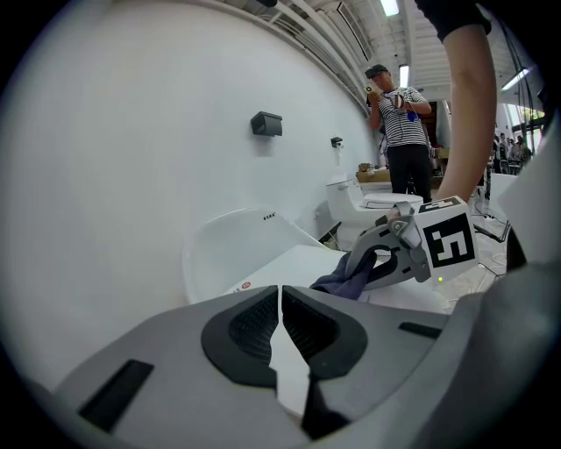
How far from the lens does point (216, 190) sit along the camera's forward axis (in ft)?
1.864

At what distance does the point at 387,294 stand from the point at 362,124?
3411 mm

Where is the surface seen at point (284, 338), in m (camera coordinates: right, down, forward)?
(0.005, 0.173, 0.162)

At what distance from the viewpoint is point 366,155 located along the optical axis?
2.236 metres

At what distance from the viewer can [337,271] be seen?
22.0 centimetres

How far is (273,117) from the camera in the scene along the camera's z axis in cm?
62.4

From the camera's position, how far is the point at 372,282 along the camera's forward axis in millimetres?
175

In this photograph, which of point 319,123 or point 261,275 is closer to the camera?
point 261,275

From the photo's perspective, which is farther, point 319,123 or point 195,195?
point 319,123

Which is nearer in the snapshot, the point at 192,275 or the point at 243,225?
the point at 192,275

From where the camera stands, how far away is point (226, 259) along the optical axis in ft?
1.060

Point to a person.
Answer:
[401,115]

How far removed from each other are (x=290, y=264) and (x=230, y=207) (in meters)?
0.430

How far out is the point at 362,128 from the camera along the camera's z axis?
7.079ft

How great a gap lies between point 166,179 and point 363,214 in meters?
1.139

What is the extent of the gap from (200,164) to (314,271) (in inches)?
24.09

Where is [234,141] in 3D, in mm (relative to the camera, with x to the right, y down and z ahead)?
(-238, -422, 597)

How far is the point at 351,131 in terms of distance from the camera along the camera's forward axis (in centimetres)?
171.2
